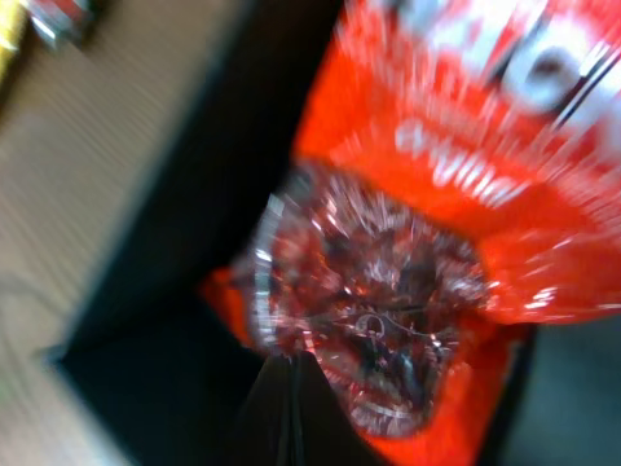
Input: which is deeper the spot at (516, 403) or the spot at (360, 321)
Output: The spot at (516, 403).
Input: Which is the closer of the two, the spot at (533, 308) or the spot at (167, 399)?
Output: The spot at (533, 308).
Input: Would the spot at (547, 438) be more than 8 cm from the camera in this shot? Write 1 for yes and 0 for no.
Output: 1
